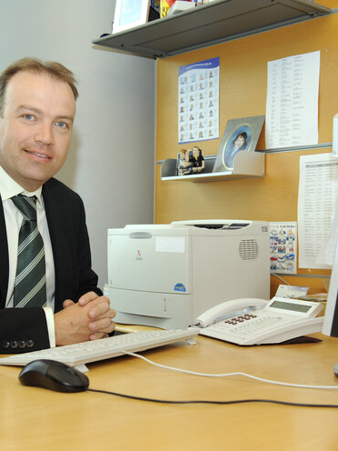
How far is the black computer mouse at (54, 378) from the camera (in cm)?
97.8
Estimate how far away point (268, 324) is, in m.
1.543
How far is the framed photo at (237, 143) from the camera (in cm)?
233.6
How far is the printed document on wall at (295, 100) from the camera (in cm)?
219.8
